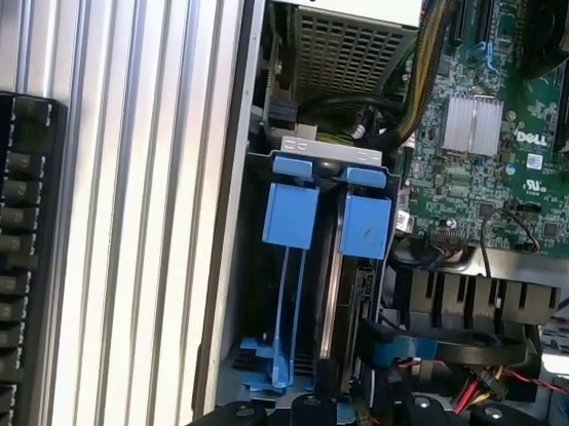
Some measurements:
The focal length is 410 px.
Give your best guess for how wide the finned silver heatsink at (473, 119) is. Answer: 1.7 in
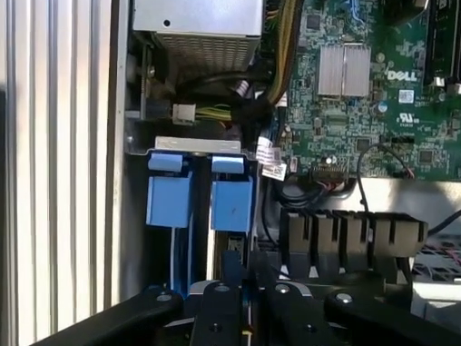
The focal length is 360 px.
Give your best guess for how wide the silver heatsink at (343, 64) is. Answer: 1.7 in
